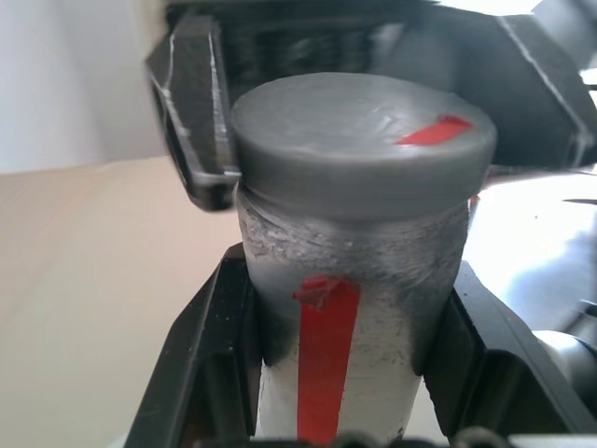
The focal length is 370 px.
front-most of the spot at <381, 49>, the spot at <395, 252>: spot at <395, 252>
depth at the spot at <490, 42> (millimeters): 61
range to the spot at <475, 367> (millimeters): 62
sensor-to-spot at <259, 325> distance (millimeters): 75
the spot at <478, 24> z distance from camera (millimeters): 62
